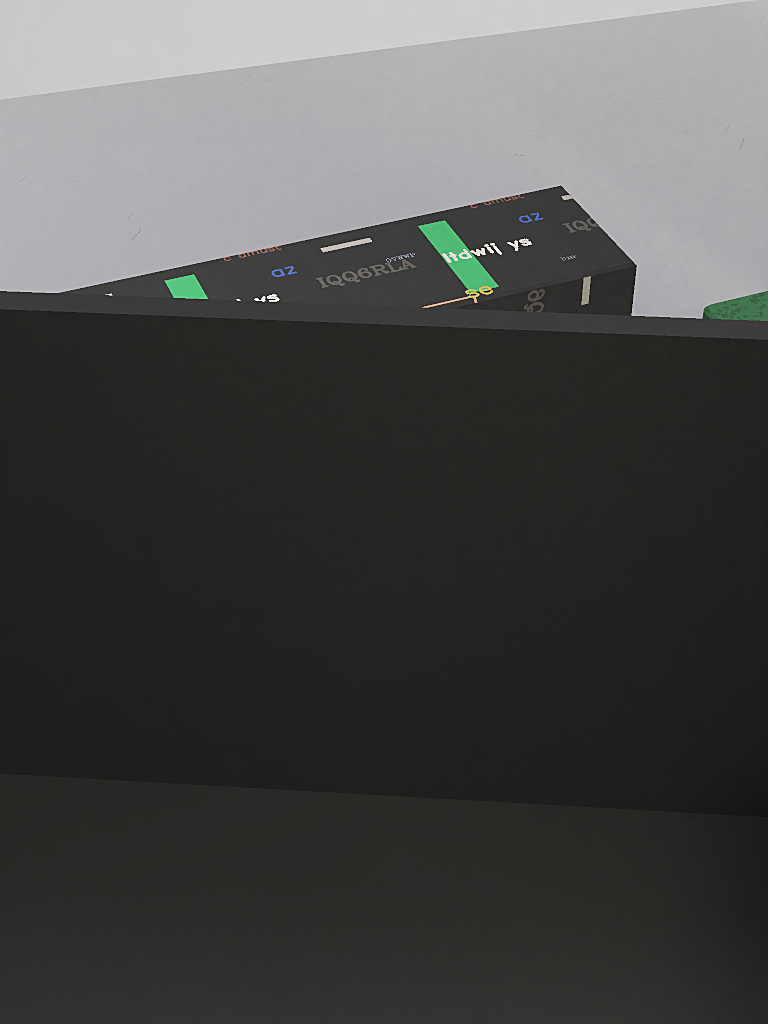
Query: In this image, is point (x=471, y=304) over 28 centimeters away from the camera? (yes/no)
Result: yes
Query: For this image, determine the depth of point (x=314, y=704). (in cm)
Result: 33.3 centimeters
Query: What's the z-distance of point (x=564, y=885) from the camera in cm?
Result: 33.2 centimeters
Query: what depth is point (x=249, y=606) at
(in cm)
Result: 31.7 centimeters
